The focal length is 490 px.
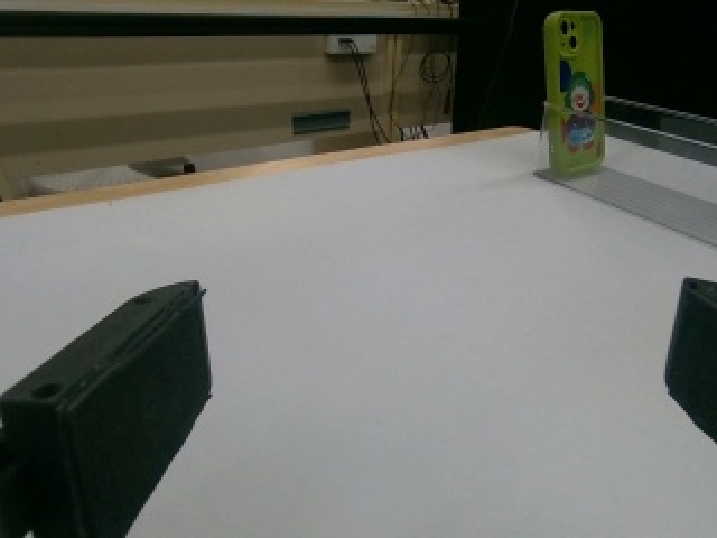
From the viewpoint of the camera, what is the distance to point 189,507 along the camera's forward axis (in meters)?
0.176

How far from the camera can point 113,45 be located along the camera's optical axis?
4.076 feet

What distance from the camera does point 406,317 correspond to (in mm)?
277

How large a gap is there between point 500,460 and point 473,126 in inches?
60.43

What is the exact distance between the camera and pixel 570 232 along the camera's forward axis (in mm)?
378

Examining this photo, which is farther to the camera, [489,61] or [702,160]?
[489,61]

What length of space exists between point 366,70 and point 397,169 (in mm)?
1258

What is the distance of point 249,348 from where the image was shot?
25.3 centimetres

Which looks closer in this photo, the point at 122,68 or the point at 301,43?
the point at 122,68

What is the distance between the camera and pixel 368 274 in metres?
0.317

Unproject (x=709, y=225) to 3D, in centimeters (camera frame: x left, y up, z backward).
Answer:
(-27.3, 3.4, -36.1)

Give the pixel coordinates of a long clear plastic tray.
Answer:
(697, 207)

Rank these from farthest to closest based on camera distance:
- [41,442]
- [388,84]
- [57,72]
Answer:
[388,84]
[57,72]
[41,442]

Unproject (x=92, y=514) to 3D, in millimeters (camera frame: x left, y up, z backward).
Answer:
(32, -30, -60)

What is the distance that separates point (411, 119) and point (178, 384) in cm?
184.2

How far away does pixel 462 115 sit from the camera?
5.251 feet

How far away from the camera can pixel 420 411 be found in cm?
21.5

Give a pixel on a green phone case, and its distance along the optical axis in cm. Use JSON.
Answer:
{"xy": [576, 93], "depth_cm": 46.3}

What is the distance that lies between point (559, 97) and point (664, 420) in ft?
1.117
